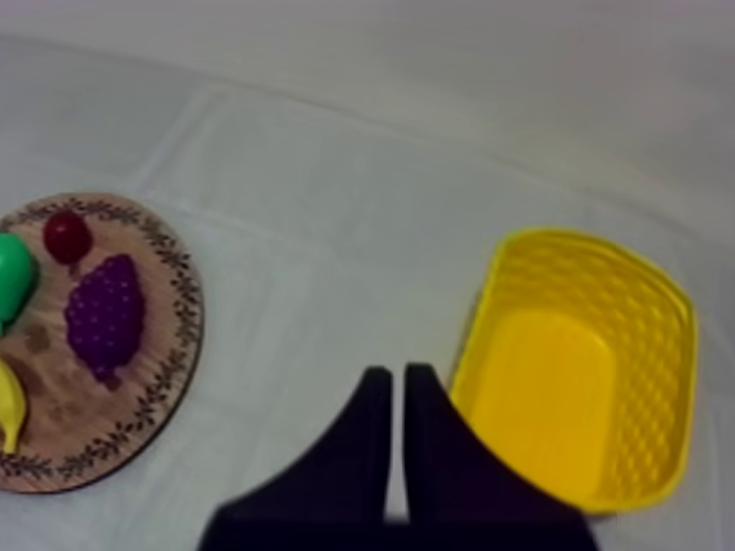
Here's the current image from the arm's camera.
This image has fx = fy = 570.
Depth-wise, which is further back, point column 476, row 186 or point column 56, row 47? Reply in plain English. That would be point column 56, row 47.
How far does point column 110, row 349 sit from point column 160, row 413? Reply in plain English. About 6.5 cm apart.
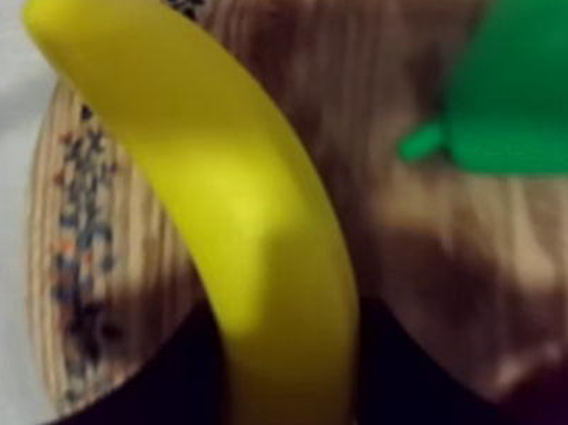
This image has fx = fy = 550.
How far does point column 59, row 183 sit from point column 57, row 242? Reply in plain English. About 1.9 cm apart.
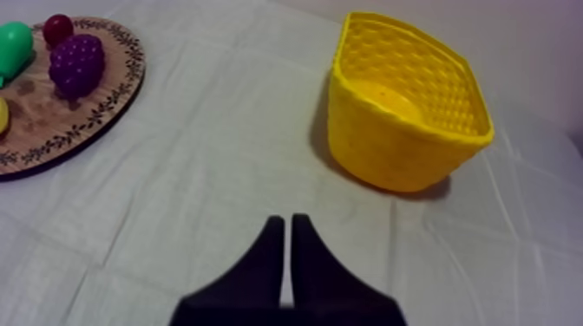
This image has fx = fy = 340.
How far does point column 302, row 82 sit from point column 348, row 103? Reply in plain English. About 16.3 cm apart.
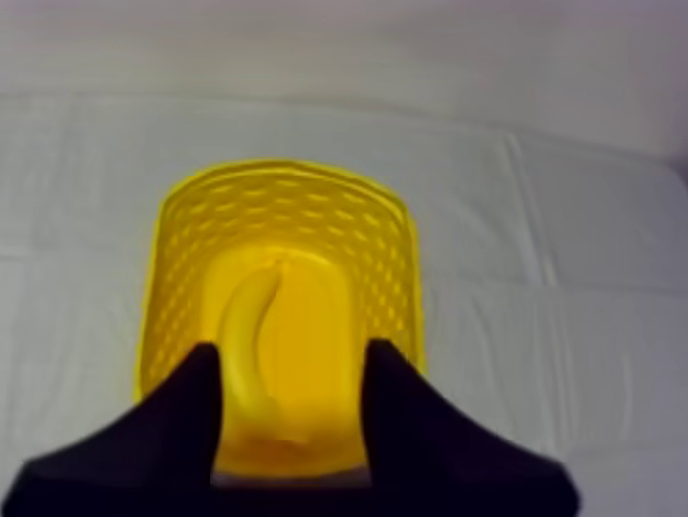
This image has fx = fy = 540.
How far does point column 625, row 223 sit from point column 521, row 202? Reply in plain English. About 13.9 cm apart.
